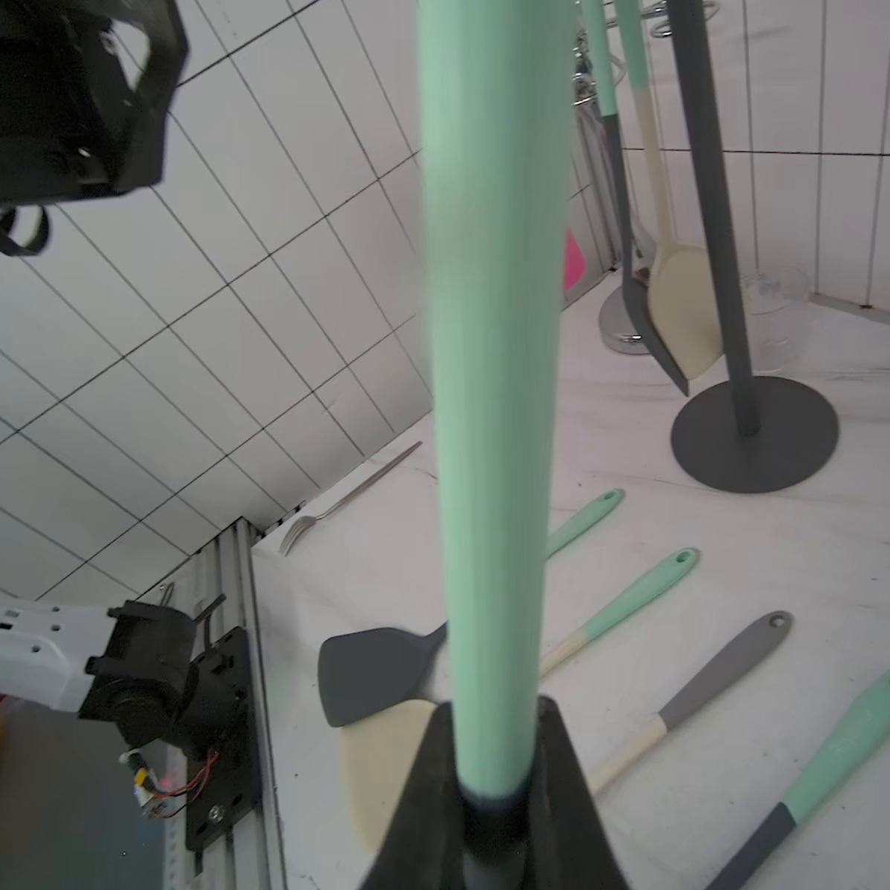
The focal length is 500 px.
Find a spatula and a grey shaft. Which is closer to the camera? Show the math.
Spatula: pixel (374, 662), depth ≈ 45.5 cm
Grey shaft: pixel (745, 650), depth ≈ 35.3 cm
Compare the depths: 35.3 < 45.5
Closer to the camera: grey shaft
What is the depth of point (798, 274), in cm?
58.3
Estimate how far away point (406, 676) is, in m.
0.443
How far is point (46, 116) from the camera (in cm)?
19.0
